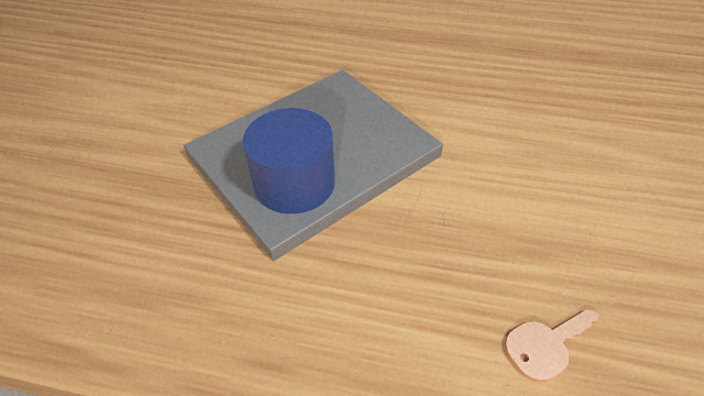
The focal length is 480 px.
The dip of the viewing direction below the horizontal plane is 50°.
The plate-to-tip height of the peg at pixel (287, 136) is 3.5 cm.
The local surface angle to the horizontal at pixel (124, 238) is 0°.
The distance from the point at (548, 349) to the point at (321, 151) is 14.2 cm.
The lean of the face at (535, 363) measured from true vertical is 89°.
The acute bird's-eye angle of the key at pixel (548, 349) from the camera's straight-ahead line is 62°.
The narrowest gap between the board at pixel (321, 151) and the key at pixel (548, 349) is 10.5 cm.
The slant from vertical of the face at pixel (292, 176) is 0°.
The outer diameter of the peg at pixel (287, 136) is 4.7 cm.
